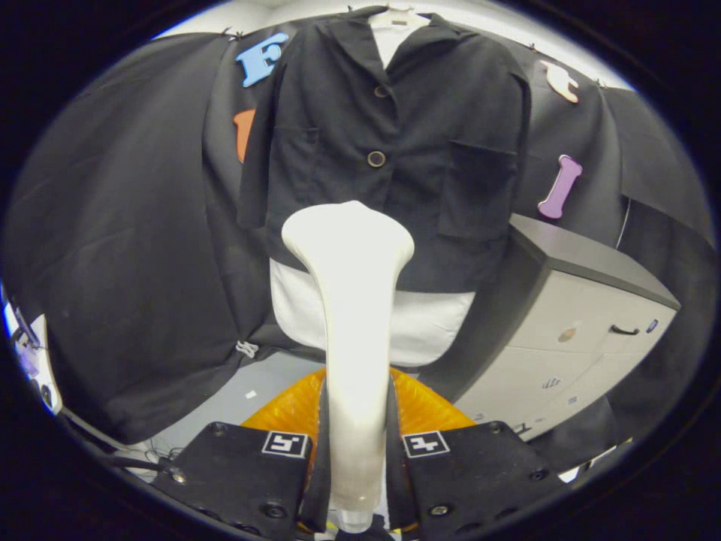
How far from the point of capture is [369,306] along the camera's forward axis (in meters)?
0.120

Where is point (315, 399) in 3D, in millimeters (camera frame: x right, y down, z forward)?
(-21, 68, 98)

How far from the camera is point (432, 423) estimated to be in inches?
3.04

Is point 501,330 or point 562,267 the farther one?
point 501,330

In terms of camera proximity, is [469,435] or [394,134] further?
[394,134]

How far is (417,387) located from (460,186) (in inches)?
10.71

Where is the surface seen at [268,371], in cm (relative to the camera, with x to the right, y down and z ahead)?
(-49.5, 61.6, 115.1)

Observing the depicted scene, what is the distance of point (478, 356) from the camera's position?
358 millimetres

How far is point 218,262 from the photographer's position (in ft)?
3.154

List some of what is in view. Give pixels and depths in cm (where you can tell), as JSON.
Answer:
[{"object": "hanging jacket", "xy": [393, 150], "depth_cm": 26.6}, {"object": "grey cabinet", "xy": [572, 315]}, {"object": "smooth white garment steamer", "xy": [349, 300], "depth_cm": 12.0}, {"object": "white shirt", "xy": [426, 323], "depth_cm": 35.9}]

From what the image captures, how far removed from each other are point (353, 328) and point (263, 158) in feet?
1.037

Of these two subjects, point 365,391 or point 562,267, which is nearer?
point 365,391

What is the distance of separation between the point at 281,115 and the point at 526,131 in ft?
1.139

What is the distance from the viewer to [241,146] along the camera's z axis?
2.434ft

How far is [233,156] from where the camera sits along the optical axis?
2.482 ft

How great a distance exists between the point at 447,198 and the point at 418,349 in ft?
0.902

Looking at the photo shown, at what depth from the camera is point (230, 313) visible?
3.560ft

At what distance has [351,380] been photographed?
0.337 feet
